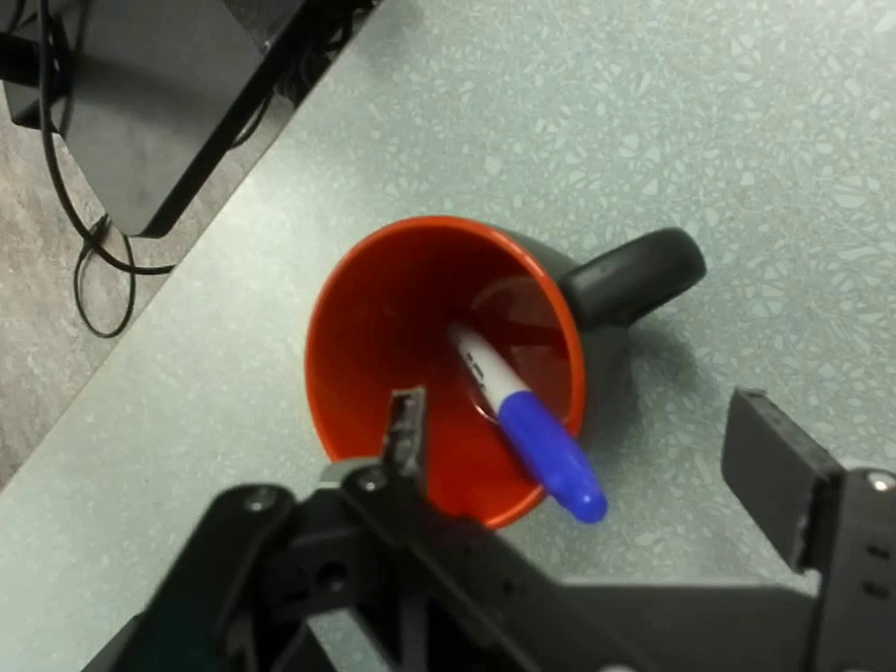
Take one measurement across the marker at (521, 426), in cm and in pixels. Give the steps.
Physical size: about 1.2 cm
Edges: (507, 439), (545, 407)
Size in pixels = sqrt((545 - 507)^2 + (439 - 407)^2) = 50 px
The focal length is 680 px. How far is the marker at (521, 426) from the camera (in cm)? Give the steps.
Depth = focal length * physical size / size in pixels = 680 * 1.2 / 50 = 16.3 cm
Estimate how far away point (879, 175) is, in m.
0.206
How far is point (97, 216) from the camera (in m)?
1.534
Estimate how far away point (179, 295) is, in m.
0.357
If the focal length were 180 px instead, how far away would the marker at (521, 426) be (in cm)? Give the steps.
Depth = focal length * physical size / size in pixels = 180 * 1.2 / 50 = 4.3 cm
